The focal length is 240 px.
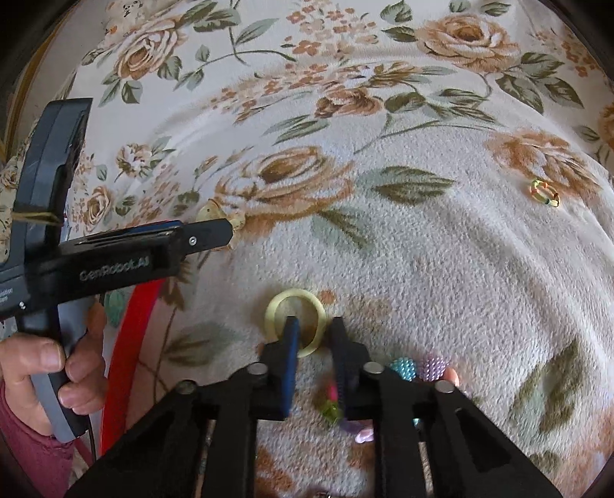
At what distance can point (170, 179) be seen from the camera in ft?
1.024

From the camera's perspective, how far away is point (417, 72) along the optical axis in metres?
0.233

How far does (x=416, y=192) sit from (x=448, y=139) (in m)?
0.085

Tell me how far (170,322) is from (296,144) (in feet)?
0.685

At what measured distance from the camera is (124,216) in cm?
34.8

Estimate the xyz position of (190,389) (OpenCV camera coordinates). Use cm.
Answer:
(-4.0, 4.3, 6.3)

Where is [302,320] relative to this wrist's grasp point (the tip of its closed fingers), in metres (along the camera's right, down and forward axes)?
(-0.006, -0.004, 0.001)

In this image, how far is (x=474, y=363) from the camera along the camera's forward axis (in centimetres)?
8.5

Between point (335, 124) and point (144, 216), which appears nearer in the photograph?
point (335, 124)

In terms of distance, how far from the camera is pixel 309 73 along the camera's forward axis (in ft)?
0.951

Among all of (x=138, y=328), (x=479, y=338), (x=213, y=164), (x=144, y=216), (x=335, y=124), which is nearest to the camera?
(x=479, y=338)

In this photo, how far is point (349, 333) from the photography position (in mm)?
118

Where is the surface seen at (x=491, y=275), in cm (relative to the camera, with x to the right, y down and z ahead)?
(9.8, 0.7, 10.1)

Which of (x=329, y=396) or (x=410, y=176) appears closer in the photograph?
(x=329, y=396)

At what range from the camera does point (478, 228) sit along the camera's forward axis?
11.6cm

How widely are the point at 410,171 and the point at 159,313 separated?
24.4 centimetres

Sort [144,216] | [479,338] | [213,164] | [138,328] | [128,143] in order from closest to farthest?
[479,338] < [138,328] < [213,164] < [144,216] < [128,143]

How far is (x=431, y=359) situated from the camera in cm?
9.0

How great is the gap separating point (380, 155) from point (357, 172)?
0.028 meters

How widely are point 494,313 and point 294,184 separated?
0.566 ft

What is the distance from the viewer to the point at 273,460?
93 millimetres

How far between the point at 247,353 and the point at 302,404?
1.84 inches

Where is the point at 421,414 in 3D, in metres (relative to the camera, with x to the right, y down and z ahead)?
(0.038, 0.053, 0.063)

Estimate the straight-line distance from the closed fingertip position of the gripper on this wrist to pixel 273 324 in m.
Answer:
0.024

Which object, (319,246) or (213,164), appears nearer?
(319,246)

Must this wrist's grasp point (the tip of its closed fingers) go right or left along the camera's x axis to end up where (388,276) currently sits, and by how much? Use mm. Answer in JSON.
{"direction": "right", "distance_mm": 41}

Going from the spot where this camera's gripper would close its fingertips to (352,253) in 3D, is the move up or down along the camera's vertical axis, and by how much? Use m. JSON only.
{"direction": "up", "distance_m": 0.042}
